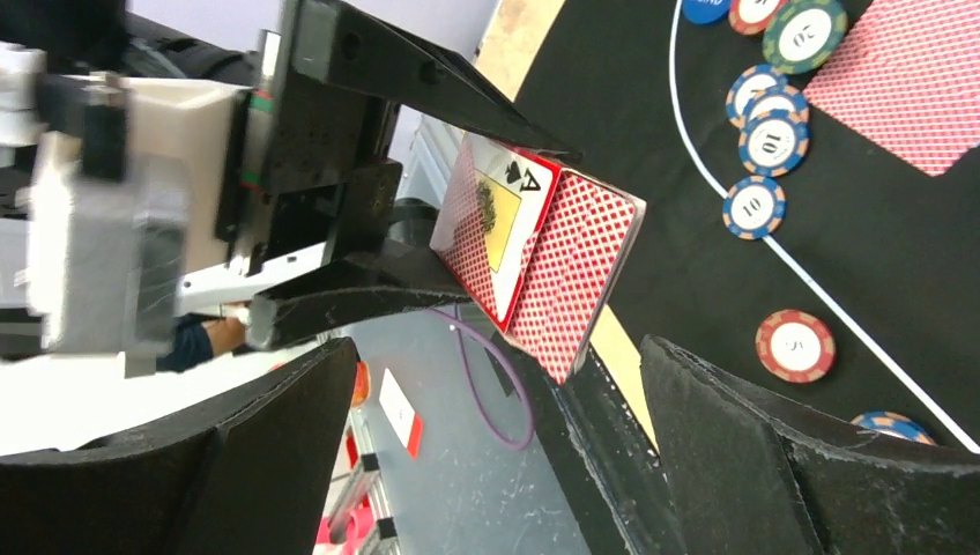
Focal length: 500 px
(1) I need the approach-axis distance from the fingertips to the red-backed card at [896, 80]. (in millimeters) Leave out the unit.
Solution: 168
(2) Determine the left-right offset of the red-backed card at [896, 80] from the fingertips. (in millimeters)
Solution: right: 206
